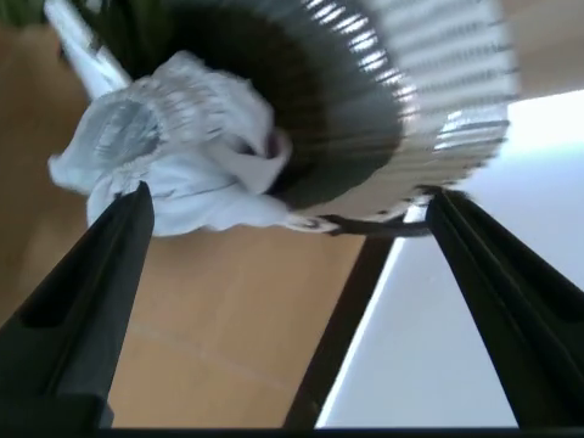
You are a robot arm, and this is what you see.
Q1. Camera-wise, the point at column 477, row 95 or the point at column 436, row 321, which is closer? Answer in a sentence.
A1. Looking at the point at column 477, row 95 and the point at column 436, row 321, what sits nearer the lens is the point at column 477, row 95.

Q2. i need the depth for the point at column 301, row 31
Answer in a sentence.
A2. Judging by eye, the point at column 301, row 31 is 63.4 cm from the camera.

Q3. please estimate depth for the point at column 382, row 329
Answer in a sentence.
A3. Looking through the camera, the point at column 382, row 329 is about 85.3 cm away.

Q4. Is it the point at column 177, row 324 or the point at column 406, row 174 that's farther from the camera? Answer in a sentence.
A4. Of the point at column 177, row 324 and the point at column 406, row 174, the one with the larger depth is the point at column 177, row 324.

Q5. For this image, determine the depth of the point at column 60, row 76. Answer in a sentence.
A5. Seen from the camera, the point at column 60, row 76 lies at a depth of 61.3 cm.

